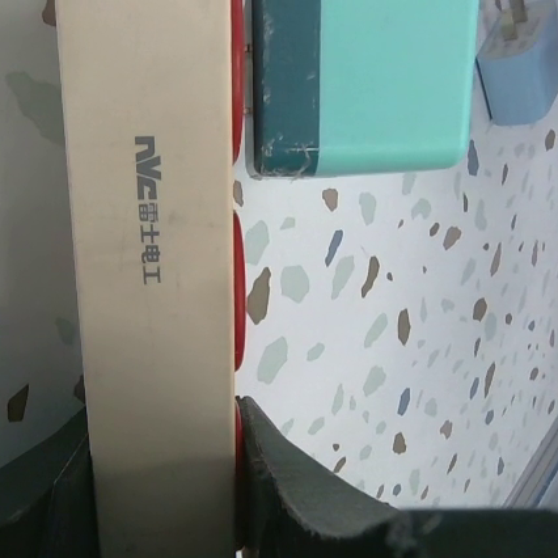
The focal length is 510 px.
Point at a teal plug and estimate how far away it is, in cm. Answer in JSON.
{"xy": [362, 80], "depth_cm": 10.0}
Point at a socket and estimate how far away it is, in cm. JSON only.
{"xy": [152, 261], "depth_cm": 8.9}
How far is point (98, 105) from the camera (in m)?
0.083
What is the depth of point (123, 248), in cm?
8.9
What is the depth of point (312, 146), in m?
0.103
